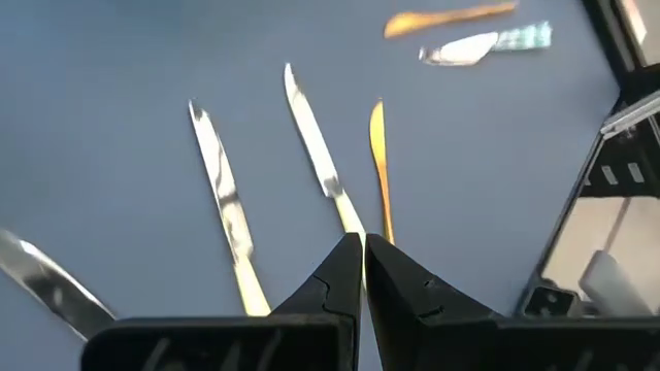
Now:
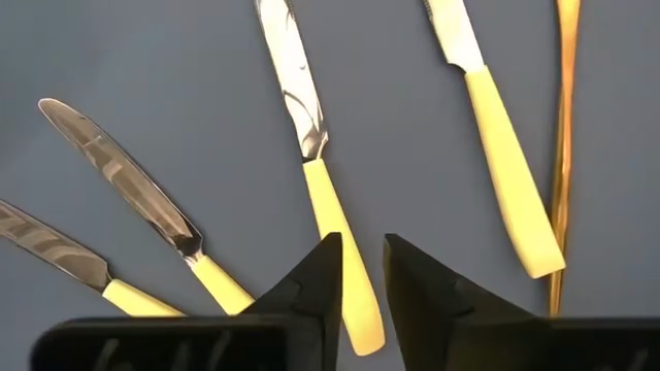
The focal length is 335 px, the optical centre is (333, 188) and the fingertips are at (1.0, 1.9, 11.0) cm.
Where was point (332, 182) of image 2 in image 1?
[256, 277]
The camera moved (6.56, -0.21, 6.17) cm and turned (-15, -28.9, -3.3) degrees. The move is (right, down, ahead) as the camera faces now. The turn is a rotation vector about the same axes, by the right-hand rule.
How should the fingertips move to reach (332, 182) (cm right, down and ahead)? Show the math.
In image 1: (256, 277)
Lens distortion: small
With the camera's turn undone = (256, 277) rotated by (15, 28.9, 3.3) degrees = (427, 186)
Disparity in x = 427 − 332 = 95 px
Pixels from centre = 427 − 333 = 94 px
Depth = (focal length × move right − pixels from centre × move ahead) / disparity = (335 × 6.56 − 94 × 6.17) / 95 = (2197.6 − 579.98) / 95 = 1617.62 / 95 = 17.0 cm
Right of the camera = (x − centre x) × depth / focal length = (332 − 333) × 17.0 / 335 = -0.1 cm
Down from the camera = (y − centre y) × depth / focal length = (182 − 188) × 17.0 / 335 = -0.3 cm
From the fingertips = (right, down, depth) − fingertips = (-0.1, -0.3, 17.0) − (1.0, 1.9, 11.0) = (-1.1, -2.2, 6.0) cm
Between the fingers? no
